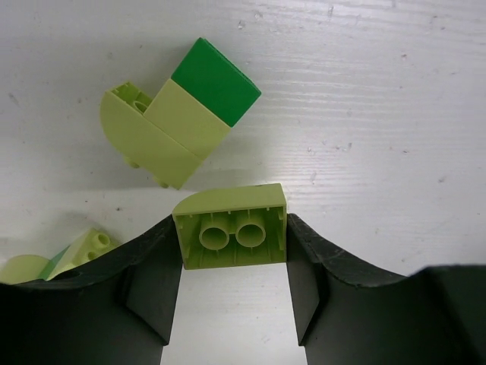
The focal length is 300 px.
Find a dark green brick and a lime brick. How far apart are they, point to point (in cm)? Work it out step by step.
Dark green brick: at (205, 74), depth: about 11.4 cm
Lime brick: at (226, 227), depth: about 12.7 cm
Gap across the image: about 6.1 cm
Depth gap = 12.7 - 11.4 = 1.3 cm
Total distance = sqrt(gap across the image^2 + depth gap^2) = sqrt(6.1^2 + 1.3^2) = 6.2 cm
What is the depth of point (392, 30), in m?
0.142
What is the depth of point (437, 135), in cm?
16.9
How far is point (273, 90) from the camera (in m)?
0.149
